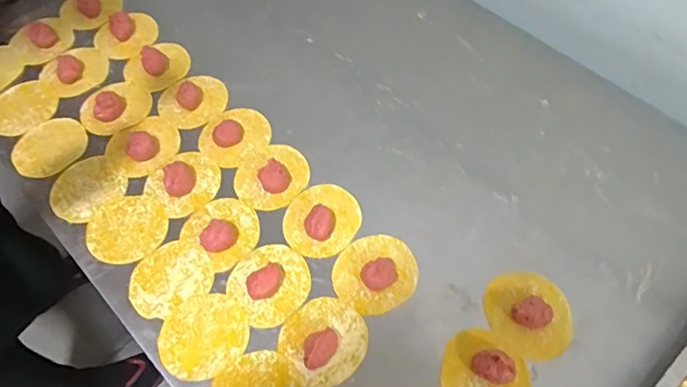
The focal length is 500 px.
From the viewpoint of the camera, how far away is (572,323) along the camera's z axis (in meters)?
0.495

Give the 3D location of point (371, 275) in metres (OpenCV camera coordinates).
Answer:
(0.028, 0.082, 0.503)

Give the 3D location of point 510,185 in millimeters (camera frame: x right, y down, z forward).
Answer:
(192, -10, 577)

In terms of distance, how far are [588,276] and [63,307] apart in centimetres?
130.0

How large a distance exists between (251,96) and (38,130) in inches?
10.39

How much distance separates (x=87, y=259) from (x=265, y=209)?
196 mm

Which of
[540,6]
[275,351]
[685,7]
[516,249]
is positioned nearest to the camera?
[275,351]

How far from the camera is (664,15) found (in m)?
0.626

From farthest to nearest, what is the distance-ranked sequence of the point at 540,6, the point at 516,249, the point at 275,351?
the point at 540,6 > the point at 516,249 > the point at 275,351

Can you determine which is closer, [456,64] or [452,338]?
[452,338]

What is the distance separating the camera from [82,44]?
69.8cm

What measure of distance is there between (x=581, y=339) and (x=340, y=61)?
440 millimetres

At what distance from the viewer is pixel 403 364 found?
0.477 meters

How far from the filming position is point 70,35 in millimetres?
698

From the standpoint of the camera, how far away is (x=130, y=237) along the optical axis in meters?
0.548

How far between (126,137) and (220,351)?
0.288 meters

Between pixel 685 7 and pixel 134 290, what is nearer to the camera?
pixel 134 290

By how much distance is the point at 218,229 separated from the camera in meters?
0.527

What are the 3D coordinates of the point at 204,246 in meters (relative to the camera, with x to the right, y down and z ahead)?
(-0.147, 0.056, 0.531)

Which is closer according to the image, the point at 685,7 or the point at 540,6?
the point at 685,7

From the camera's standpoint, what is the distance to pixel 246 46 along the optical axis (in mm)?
701

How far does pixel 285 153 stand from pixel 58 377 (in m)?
0.804

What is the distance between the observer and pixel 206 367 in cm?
48.0
